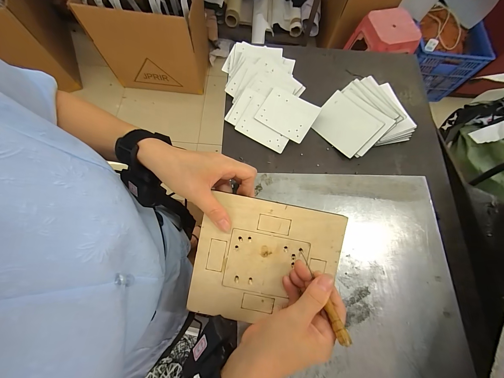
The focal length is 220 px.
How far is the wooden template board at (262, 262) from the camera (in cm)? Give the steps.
Endpoints: (196, 247), (335, 274)
Real span: about 18.1 cm
Span in the image = sqrt((335 - 196)^2 + (274 - 247)^2) = 142 px
Distance from the camera = focal length * real span / span in the image = 220 * 18.1 / 142 = 28.0 cm
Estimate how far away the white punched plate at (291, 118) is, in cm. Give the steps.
Endpoints: (265, 99), (310, 126)
Real span: about 9.9 cm
Span in the image = sqrt((310 - 265)^2 + (126 - 99)^2) = 52 px
Distance from the camera = focal length * real span / span in the image = 220 * 9.9 / 52 = 41.9 cm
